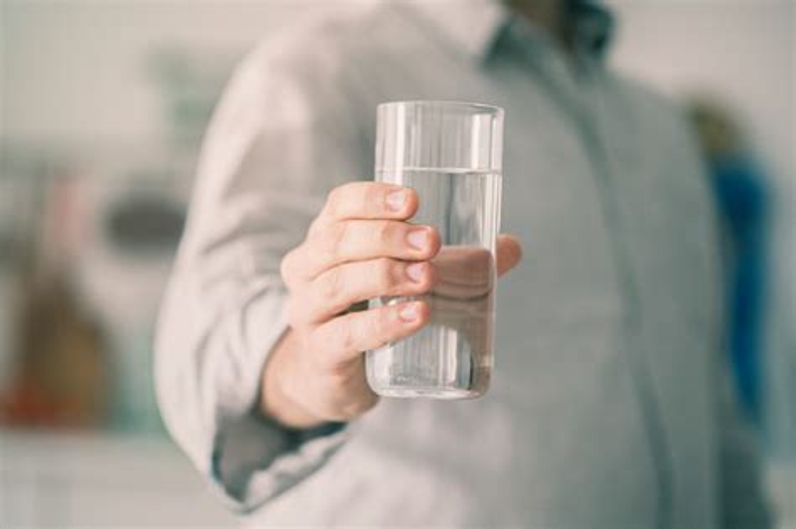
For a 100 millimeters opening, is the clear glass tumbler at 467,242 narrow enough?

Yes

